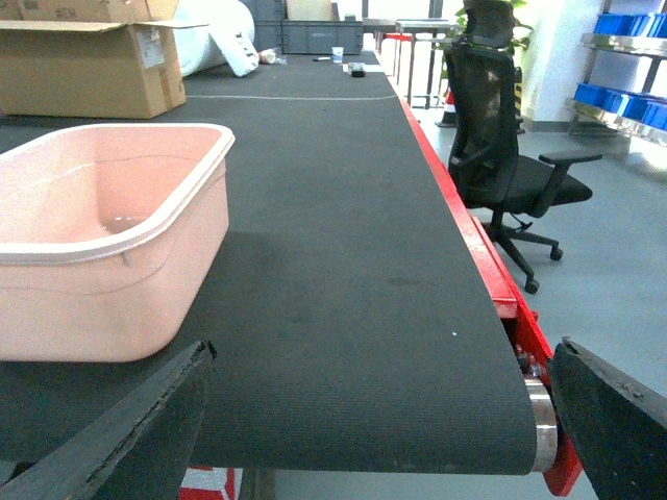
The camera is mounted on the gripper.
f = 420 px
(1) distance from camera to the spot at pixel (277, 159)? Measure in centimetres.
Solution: Approximately 90.8cm
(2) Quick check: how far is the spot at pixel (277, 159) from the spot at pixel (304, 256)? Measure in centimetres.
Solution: Approximately 41.7cm
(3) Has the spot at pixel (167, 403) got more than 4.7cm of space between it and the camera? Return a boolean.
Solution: True
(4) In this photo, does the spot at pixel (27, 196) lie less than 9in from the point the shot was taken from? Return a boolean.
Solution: False
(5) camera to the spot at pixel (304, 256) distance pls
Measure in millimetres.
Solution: Approximately 560mm
